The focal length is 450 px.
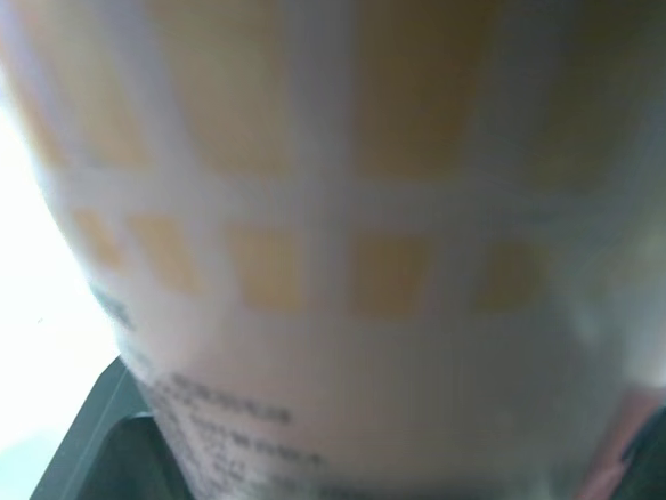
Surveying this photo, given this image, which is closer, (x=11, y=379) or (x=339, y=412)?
(x=339, y=412)

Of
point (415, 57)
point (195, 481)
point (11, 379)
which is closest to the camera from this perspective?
point (415, 57)

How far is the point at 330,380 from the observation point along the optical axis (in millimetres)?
47

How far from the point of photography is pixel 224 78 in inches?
1.39

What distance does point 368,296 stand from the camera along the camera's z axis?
0.042 m

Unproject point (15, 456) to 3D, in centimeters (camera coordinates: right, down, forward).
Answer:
(-8.6, 5.5, 11.8)

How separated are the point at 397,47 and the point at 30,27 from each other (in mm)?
32

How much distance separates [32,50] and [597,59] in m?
0.048

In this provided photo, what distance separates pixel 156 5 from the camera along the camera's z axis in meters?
0.033

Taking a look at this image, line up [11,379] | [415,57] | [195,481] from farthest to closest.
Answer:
[11,379] → [195,481] → [415,57]

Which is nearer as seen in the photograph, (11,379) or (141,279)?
(141,279)

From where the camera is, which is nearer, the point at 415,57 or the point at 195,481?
the point at 415,57

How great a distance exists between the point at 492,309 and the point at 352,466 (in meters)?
0.026

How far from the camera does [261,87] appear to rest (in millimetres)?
35

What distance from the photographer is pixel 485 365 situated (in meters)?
0.046

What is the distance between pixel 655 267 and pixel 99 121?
5.7 centimetres

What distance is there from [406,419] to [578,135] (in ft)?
0.108

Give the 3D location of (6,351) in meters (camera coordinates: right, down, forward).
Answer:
(-0.114, 0.035, 0.154)

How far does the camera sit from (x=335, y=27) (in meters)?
0.032

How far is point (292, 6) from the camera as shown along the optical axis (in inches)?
1.25

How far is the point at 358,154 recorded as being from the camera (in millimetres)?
36

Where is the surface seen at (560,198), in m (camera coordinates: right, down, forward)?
(0.020, -0.004, 0.038)

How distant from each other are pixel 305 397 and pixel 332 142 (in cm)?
2.8
